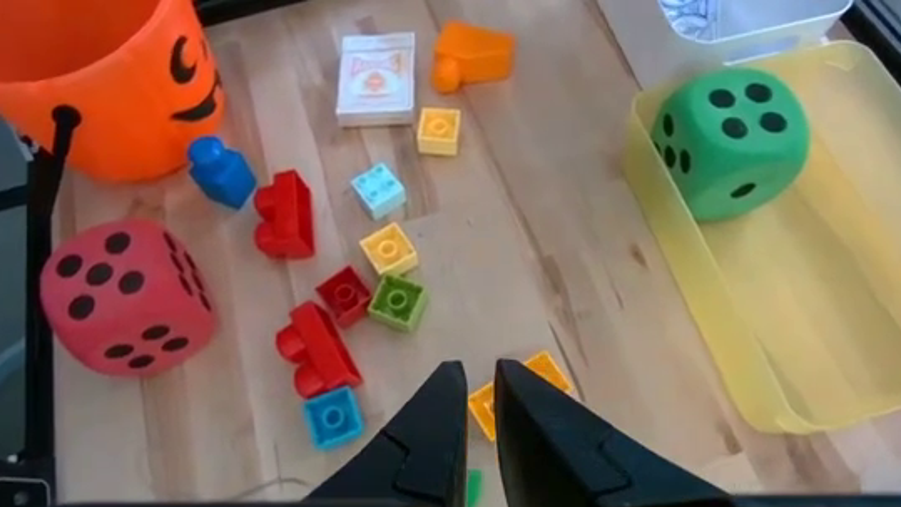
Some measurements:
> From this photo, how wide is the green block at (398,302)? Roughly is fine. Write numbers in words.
Four centimetres
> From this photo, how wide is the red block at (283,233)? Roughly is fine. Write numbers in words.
Four centimetres
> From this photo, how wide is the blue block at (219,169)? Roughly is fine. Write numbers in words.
Four centimetres
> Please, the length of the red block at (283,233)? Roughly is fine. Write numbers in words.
Seven centimetres
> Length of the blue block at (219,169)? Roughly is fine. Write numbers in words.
Six centimetres
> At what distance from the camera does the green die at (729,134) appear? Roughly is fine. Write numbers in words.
Thirty-five centimetres
